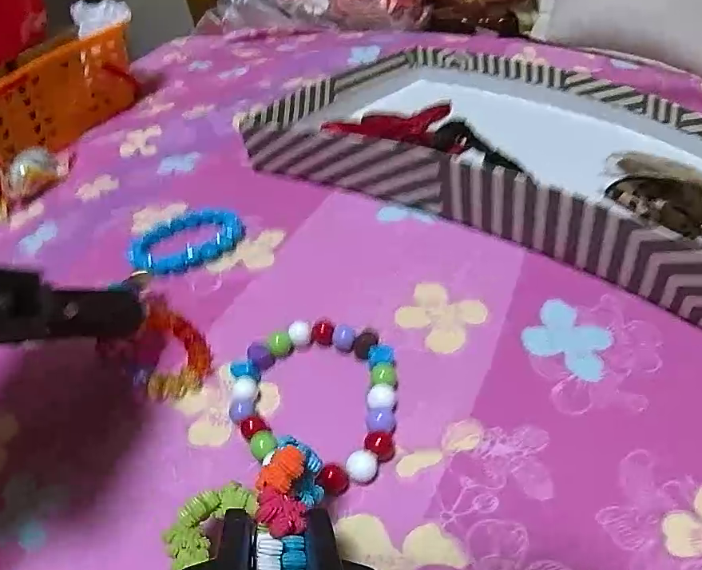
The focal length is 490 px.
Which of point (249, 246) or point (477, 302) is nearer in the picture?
point (477, 302)

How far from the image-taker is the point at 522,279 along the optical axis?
0.700ft

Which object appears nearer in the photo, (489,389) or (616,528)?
(616,528)

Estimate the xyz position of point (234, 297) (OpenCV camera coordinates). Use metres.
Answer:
(-0.053, 0.005, 0.223)

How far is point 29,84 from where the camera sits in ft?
1.444

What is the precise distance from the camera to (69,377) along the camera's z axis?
0.638ft

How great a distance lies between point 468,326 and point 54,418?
0.177 metres

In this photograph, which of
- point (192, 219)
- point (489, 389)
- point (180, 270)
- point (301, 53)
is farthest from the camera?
point (301, 53)

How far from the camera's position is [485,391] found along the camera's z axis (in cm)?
16.7

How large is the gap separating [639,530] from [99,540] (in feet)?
0.577

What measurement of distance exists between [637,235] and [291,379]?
155 millimetres

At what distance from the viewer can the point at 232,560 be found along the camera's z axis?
0.079 meters

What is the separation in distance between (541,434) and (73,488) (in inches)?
6.59

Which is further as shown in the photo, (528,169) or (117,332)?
(528,169)

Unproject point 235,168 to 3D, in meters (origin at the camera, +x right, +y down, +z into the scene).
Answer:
(-0.079, -0.087, 0.344)

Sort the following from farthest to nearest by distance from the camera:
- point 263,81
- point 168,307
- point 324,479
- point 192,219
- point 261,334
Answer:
point 263,81 → point 192,219 → point 168,307 → point 261,334 → point 324,479

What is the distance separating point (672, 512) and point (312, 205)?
0.763 ft

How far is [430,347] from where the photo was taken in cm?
18.6

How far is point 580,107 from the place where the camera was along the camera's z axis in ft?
1.207

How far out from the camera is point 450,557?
0.397 feet

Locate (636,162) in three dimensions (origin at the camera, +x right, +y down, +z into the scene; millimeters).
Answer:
(165, -79, 245)

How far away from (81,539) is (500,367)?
0.531 feet

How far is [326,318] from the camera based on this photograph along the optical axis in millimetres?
204
